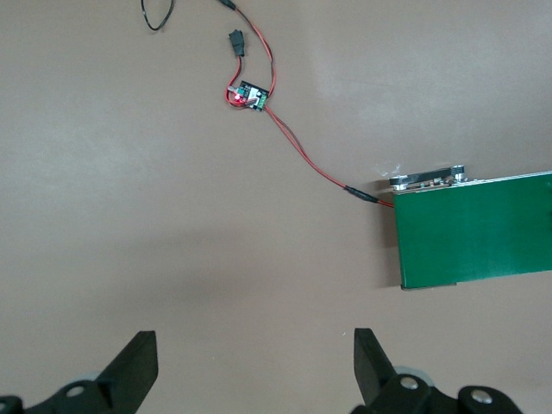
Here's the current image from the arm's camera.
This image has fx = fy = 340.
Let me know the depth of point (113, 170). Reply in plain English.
I'd estimate 58.3 cm.

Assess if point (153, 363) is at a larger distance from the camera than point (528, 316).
No

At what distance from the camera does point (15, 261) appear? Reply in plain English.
Depth: 61.8 cm.

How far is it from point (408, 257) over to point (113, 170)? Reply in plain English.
51.4 cm

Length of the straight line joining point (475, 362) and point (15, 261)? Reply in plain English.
Just about 87.0 cm.

